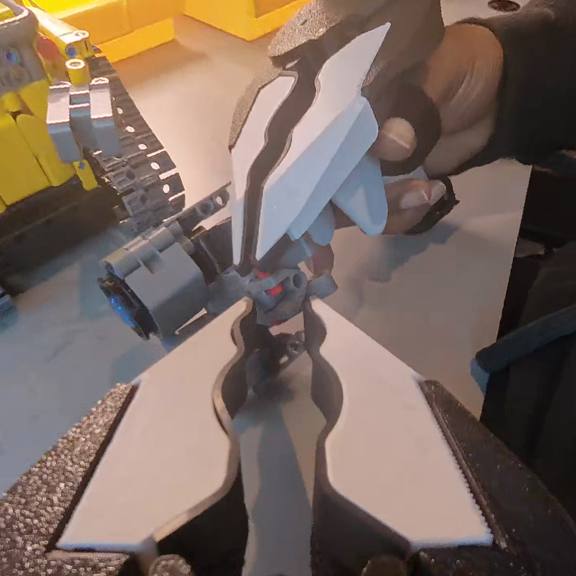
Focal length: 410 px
**Question:** how far between the small grey brick assembly at 278,295 and pixel 561,92
Give it in mm.
**Answer:** Roughly 214mm in a straight line.

**Question:** how far between the grey motor block at 152,279 and pixel 355,273
Give it in mm.
**Answer:** Roughly 138mm in a straight line.

**Question:** how far between pixel 2,554 and pixel 123,251
Give it in mm.
**Answer:** Roughly 109mm in a straight line.

**Question:** how far between pixel 211,234 and pixel 286,400
Give it in mm.
**Answer:** Roughly 89mm in a straight line.

**Question:** Please report the distance between the lens and the grey motor block at 152,279. Give it in mm.
**Answer:** 150mm from the camera.

**Question:** Is the small grey brick assembly at 278,295 nearer than 89mm to the camera or not? Answer yes or no.
**Answer:** no

**Question:** distance from camera to pixel 286,400, in mm?
**Answer:** Its depth is about 199mm.

